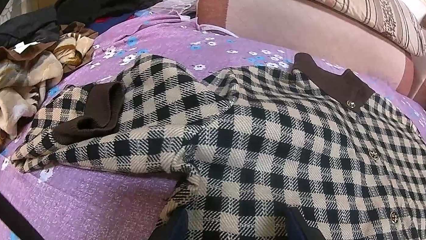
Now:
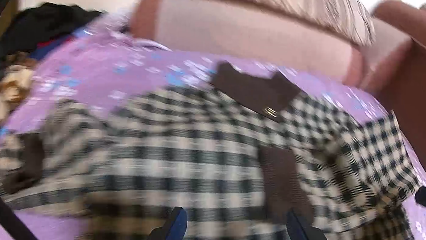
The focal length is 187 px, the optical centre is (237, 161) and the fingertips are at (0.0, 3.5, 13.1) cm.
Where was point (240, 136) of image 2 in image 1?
[336, 119]
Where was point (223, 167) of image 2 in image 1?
[329, 142]
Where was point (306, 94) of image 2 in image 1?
[376, 93]
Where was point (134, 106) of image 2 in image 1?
[232, 75]
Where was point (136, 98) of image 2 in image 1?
[232, 69]
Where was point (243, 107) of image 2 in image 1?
[328, 96]
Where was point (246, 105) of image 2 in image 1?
[330, 95]
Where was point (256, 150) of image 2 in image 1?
[348, 133]
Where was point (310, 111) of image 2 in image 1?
[380, 110]
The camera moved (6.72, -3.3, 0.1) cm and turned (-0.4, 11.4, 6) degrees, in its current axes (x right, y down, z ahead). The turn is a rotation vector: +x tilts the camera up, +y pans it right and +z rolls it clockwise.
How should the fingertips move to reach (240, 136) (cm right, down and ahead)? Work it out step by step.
Same point in image 1: (336, 119)
Lens distortion: too large to triangulate
Depth by eye ≈ 21.1 cm
Right of the camera = (x - centre x) · depth / focal length = (240 - 237) · 21.1 / 187 = 0.3 cm
Down from the camera = (y - centre y) · depth / focal length = (136 - 161) · 21.1 / 187 = -2.8 cm
Offset = (right, down, depth) - fingertips = (0.3, -2.8, 21.1) - (0.0, 3.5, 13.1) = (0.3, -6.3, 8.0) cm
Between the fingers? no
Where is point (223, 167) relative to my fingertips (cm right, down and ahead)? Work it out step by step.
Same point in image 1: (329, 142)
Lens distortion: too large to triangulate
Depth by eye ≈ 18.6 cm
Right of the camera = (x - centre x) · depth / focal length = (223 - 237) · 18.6 / 187 = -1.4 cm
Down from the camera = (y - centre y) · depth / focal length = (167 - 161) · 18.6 / 187 = 0.6 cm
Offset = (right, down, depth) - fingertips = (-1.4, 0.6, 18.6) - (0.0, 3.5, 13.1) = (-1.4, -2.9, 5.5) cm
Between the fingers? no
